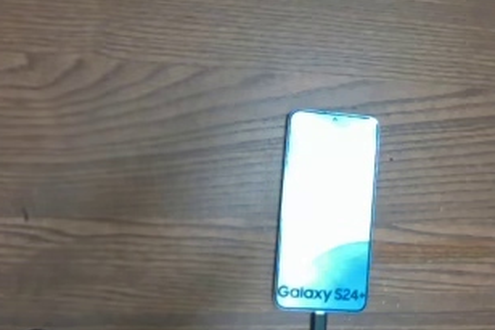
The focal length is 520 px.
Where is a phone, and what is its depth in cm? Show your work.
Location: (328, 197)
Edges: (319, 310), (334, 112)
Size in pixels = sqrt((334 - 319)^2 + (310 - 112)^2) = 199 px
Actual size: about 15.7 cm
Distance = focal length * actual size / size in pixels = 520 * 15.7 / 199 = 41.0 cm
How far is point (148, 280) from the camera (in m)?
0.40
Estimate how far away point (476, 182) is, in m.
0.45
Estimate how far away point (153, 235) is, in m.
0.40
